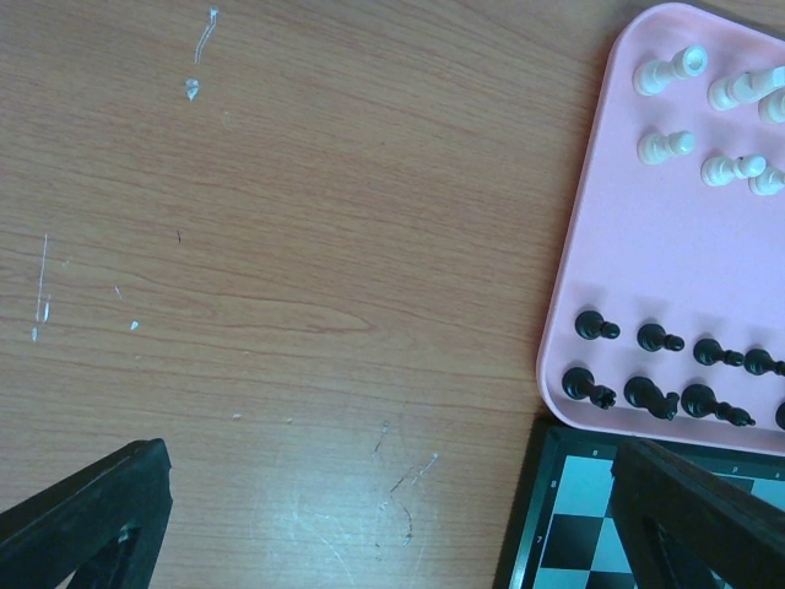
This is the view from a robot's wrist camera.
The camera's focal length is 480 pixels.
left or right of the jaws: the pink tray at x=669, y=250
Right
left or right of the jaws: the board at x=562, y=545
Right
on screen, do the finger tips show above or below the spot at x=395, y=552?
Above
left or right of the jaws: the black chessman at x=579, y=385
Right
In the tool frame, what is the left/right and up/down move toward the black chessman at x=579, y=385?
Right by 0.100 m; down by 0.078 m
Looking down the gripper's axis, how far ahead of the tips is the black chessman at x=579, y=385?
0.139 m
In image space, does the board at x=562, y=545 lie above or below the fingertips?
Below
